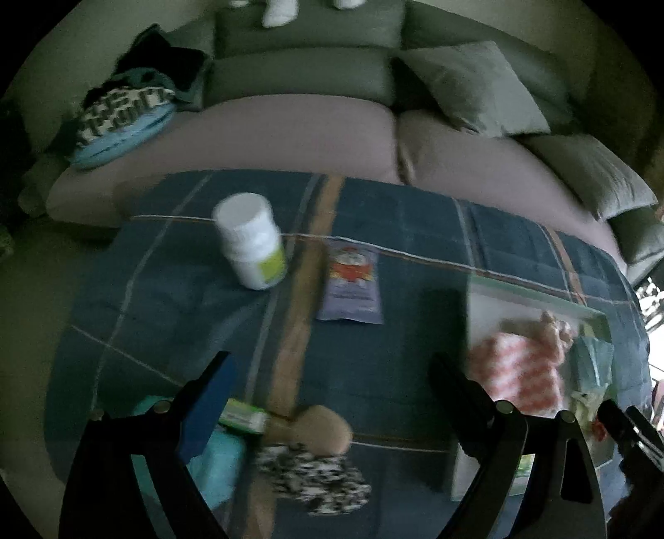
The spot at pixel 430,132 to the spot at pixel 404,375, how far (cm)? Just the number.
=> 61.2
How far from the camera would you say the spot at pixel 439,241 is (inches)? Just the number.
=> 12.4
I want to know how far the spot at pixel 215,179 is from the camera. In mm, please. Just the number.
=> 393
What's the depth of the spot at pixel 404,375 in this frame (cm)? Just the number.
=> 22.5
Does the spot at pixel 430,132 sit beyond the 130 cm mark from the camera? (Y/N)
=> N.
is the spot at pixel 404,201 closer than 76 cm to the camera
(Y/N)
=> Y.
